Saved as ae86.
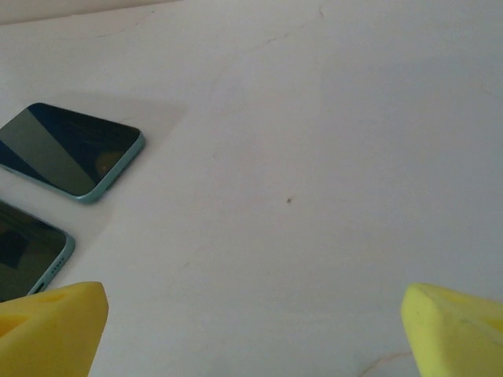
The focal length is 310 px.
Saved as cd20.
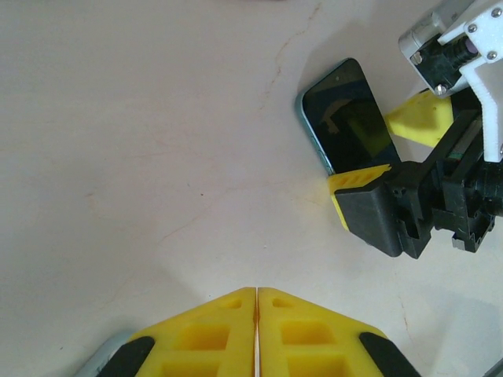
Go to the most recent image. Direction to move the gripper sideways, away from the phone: left.
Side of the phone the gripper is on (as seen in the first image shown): right
